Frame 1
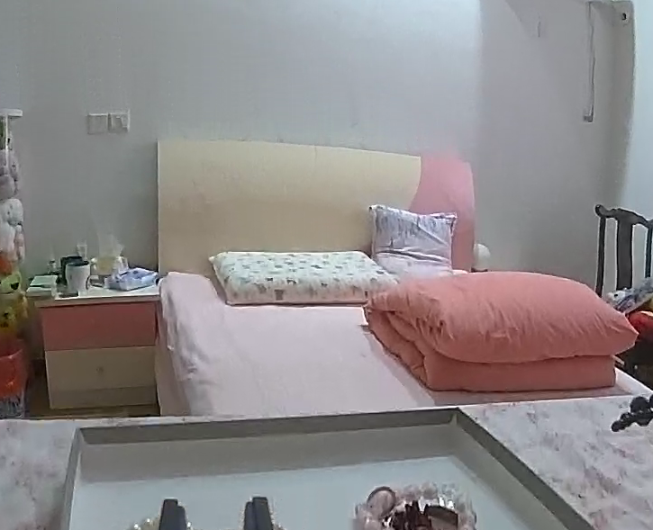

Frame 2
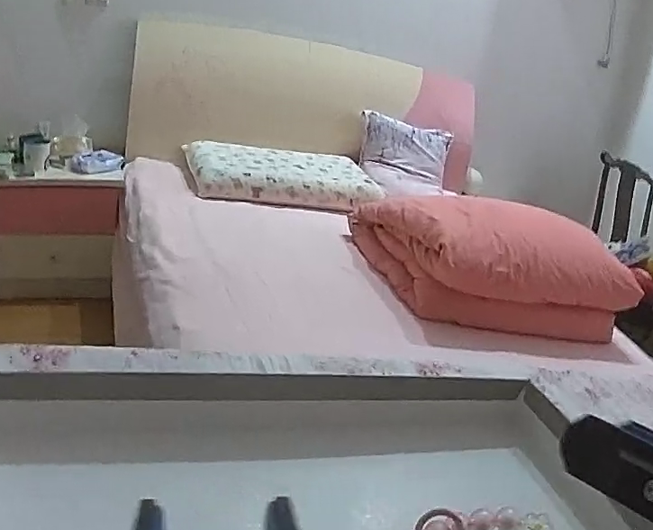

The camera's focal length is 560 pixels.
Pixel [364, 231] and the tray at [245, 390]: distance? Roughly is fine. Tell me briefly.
Straight-line distance, pixel [364, 231] to the tray at [245, 390]: 1.3 m.
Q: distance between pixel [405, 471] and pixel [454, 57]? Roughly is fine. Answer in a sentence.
The distance from pixel [405, 471] to pixel [454, 57] is 2.4 m.
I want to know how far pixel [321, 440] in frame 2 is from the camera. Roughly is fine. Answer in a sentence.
Pixel [321, 440] in frame 2 is at a depth of 0.3 m.
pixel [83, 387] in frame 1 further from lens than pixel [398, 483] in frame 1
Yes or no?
Yes.
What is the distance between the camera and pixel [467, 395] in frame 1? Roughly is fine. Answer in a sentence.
Measured from the camera, pixel [467, 395] in frame 1 is 1.4 m away.
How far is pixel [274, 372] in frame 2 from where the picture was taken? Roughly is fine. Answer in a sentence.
The distance between the lens and pixel [274, 372] in frame 2 is 0.3 m.
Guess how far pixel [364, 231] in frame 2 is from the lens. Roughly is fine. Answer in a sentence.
The estimated depth of pixel [364, 231] in frame 2 from the camera is 1.6 m.
